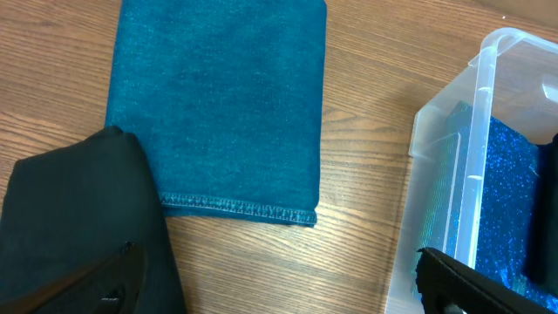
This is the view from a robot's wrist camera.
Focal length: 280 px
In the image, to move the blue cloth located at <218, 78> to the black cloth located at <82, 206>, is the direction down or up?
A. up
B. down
B
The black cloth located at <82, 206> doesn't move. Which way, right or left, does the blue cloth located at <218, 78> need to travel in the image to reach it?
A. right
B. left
B
